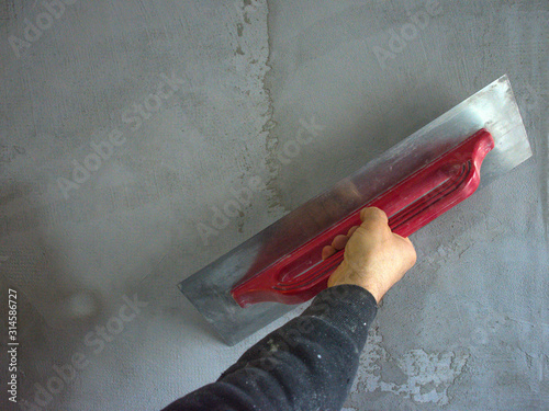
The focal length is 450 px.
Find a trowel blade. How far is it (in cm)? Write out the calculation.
Location: (354, 197)
Endpoints: (195, 306), (515, 102)
Span in pixels = √((515 − 195)² + (306 − 102)²) = 379 px
Real span ≈ 48.3 cm
Distance from the camera = focal length × real span ÷ span in pixels = 450 × 48.3 ÷ 379 = 57.3 cm
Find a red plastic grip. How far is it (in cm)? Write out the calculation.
Location: (400, 213)
Endpoints: (239, 305), (492, 147)
Span in pixels = √((492 − 239)² + (305 − 147)²) = 298 px
Real span ≈ 36.3 cm
Distance from the camera = focal length × real span ÷ span in pixels = 450 × 36.3 ÷ 298 = 54.8 cm
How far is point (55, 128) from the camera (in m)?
0.630
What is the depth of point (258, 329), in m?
0.635
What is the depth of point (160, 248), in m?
0.638
